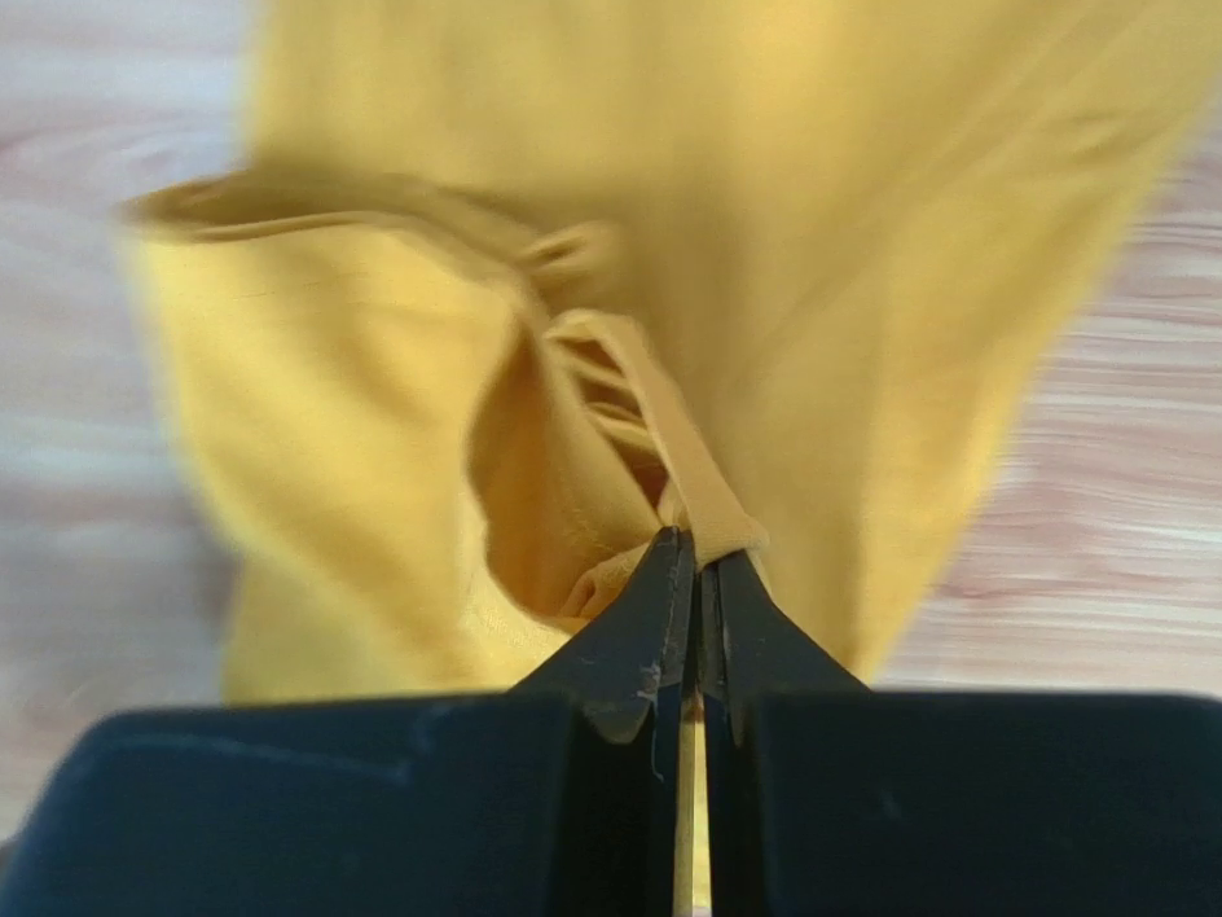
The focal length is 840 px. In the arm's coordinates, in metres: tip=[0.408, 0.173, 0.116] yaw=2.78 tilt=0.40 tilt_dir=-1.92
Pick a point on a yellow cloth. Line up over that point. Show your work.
Yellow cloth: pixel (801, 198)
Going straight down, the gripper lands at: (707, 353)
Offset right in the picture ≈ 0.025 m
Offset up in the picture ≈ 0.042 m
Picture right, in the arm's axes = (cos(yaw), sin(yaw)) = (cos(2.78), sin(2.78)) = (-0.935, 0.354)
Picture up, in the arm's axes = (-sin(yaw), cos(yaw)) = (-0.354, -0.935)
Move = offset right · picture right + offset up · picture up = 0.025 · (-0.935, 0.354) + 0.042 · (-0.354, -0.935) = (-0.038, -0.030) m
Goal = tip + move = (0.408, 0.173) + (-0.038, -0.030) = (0.370, 0.143) m
Distance to move = √((-0.038)² + (-0.030)²) = 0.048 m
Already lined up (within 0.02 m)? 0.048 ≥ 0.02, so no
